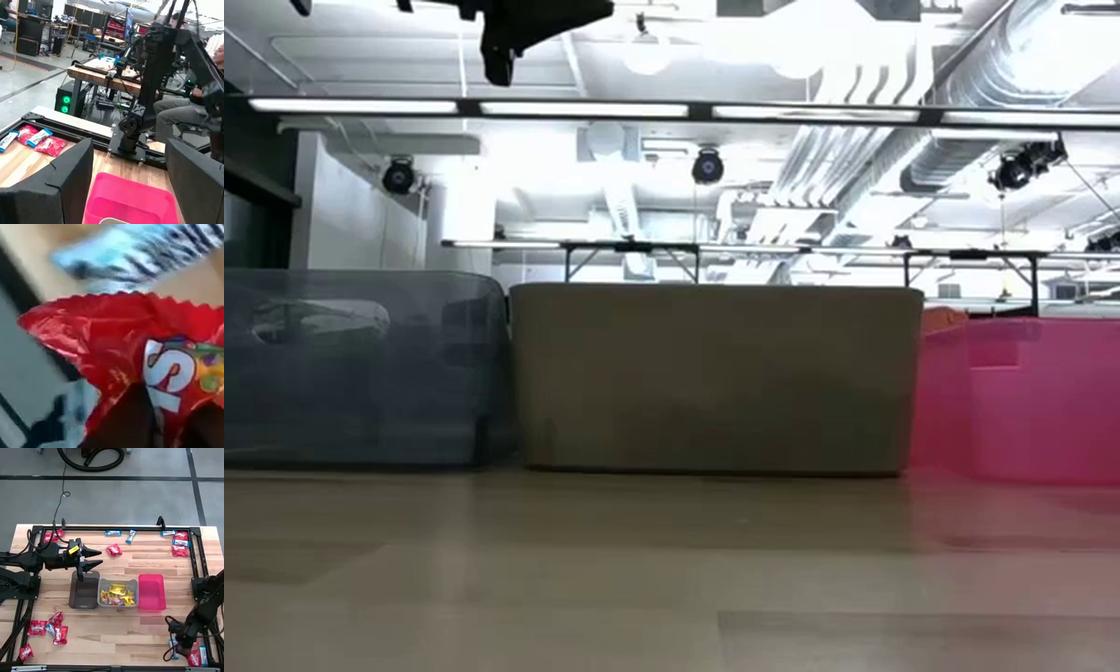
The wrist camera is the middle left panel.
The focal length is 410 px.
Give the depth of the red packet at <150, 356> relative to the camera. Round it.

The range from the camera to the red packet at <150, 356> is 9 centimetres.

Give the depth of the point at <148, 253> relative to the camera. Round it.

The range from the camera to the point at <148, 253> is 14 centimetres.

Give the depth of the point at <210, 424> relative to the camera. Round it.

The range from the camera to the point at <210, 424> is 8 centimetres.

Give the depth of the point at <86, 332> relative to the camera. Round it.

The range from the camera to the point at <86, 332> is 10 centimetres.

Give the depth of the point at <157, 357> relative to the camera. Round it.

The range from the camera to the point at <157, 357> is 9 centimetres.

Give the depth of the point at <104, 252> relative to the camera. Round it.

The range from the camera to the point at <104, 252> is 15 centimetres.

